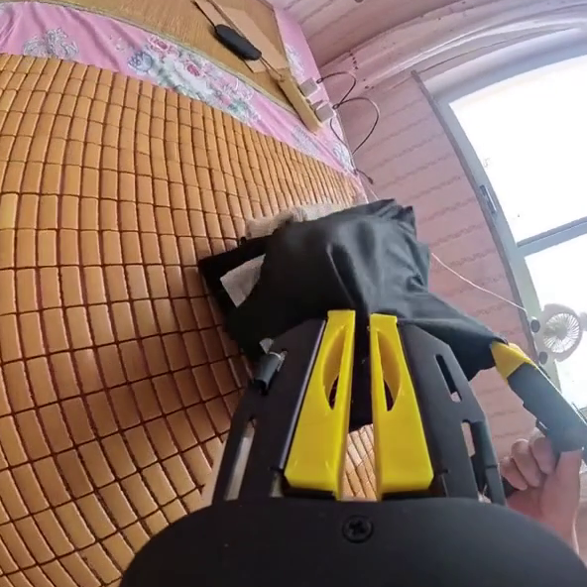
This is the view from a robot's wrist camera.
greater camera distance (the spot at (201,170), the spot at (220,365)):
the spot at (201,170)
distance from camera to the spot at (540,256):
97 centimetres
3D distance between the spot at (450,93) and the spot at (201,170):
153 centimetres
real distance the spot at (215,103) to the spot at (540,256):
142 centimetres
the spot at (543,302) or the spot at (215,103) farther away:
the spot at (543,302)
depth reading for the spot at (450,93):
114 centimetres
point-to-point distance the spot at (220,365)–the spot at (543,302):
143 centimetres
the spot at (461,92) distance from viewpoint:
111 centimetres
